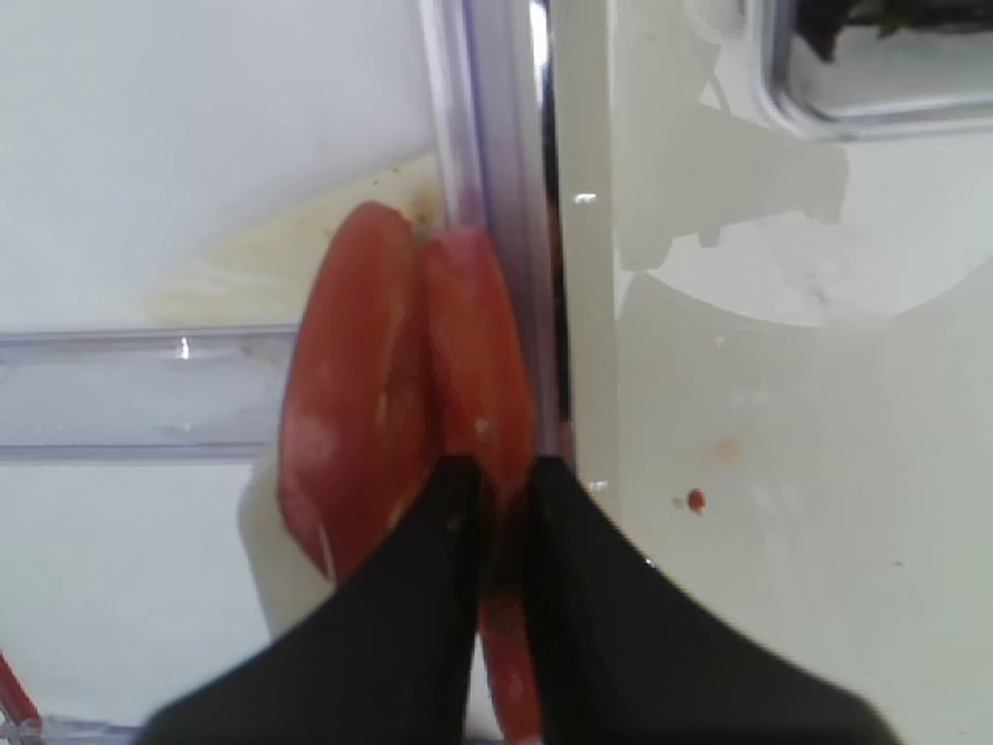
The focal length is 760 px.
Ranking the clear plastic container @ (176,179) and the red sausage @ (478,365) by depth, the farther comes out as the clear plastic container.
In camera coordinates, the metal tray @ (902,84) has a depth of 97mm.
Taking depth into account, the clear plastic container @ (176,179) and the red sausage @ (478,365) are 83mm apart.
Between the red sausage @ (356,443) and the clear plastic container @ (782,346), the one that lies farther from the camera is the clear plastic container.
